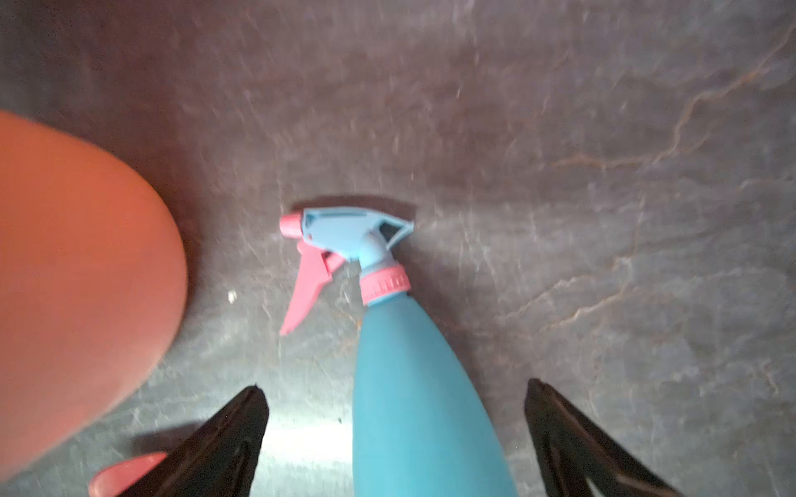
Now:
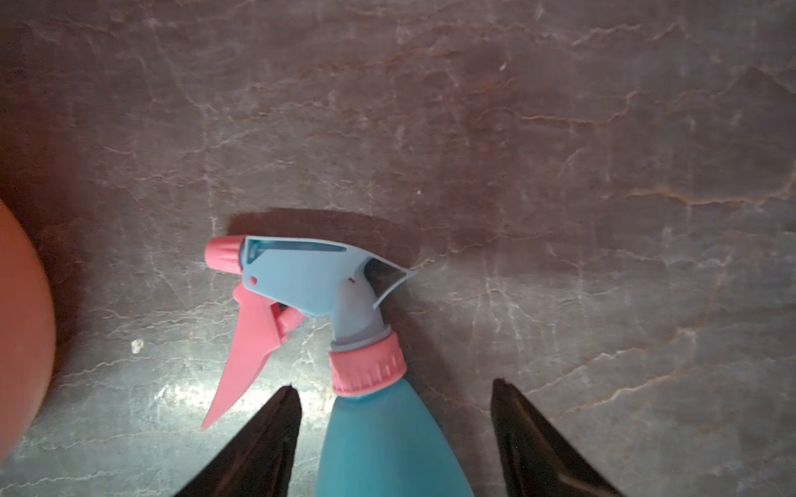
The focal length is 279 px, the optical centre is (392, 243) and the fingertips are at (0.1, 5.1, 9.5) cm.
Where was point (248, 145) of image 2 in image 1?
[303, 158]
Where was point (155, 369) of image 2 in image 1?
[242, 312]
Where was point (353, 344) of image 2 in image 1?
[374, 269]
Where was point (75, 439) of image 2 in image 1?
[188, 367]
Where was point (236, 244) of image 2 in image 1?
[298, 214]
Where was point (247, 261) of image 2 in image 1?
[305, 226]
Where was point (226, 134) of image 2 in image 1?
[289, 153]
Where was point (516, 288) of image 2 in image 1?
[486, 237]
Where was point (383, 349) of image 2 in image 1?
[394, 271]
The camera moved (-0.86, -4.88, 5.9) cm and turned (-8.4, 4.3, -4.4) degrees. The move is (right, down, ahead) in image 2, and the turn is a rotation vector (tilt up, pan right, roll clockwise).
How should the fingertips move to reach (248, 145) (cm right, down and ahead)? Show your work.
Match in image 1: (303, 158)
Lens distortion: small
Without the rotation = (303, 158) rotated by (8.4, -4.3, 4.4) degrees = (282, 100)
Disparity in y = 100 - 145 = -45 px
Pixels from centre = 100 - 243 = -143 px
Depth = (focal length * move down - pixels from centre * move ahead) / disparity = (279 * (-4.88) - (-143) * 5.9) / (-45) = (-1361.52 - (-843.7)) / (-45) = -517.82 / (-45) = 11.5 cm
Right of the camera ≈ -5.9 cm
Down from the camera ≈ -3.8 cm
Offset = (right, down, depth) - fingertips = (-5.9, -3.8, 11.5) - (0.1, 5.1, 9.5) = (-6.0, -8.9, 2.0) cm
Between the fingers? no
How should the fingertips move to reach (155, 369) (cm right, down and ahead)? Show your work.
Match in image 1: (242, 312)
Lens distortion: small
Without the rotation = (242, 312) rotated by (8.4, -4.3, 4.4) degrees = (214, 259)
Disparity in y = 259 - 369 = -110 px
Pixels from centre = 259 - 243 = 16 px
Depth = (focal length * move down - pixels from centre * move ahead) / disparity = (279 * (-4.88) - 16 * 5.9) / (-110) = (-1361.52 - 94.4) / (-110) = -1455.92 / (-110) = 13.2 cm
Right of the camera ≈ -11.3 cm
Down from the camera ≈ 5.6 cm
Offset = (right, down, depth) - fingertips = (-11.3, 5.6, 13.2) - (0.1, 5.1, 9.5) = (-11.4, 0.5, 3.7) cm
Between the fingers? no
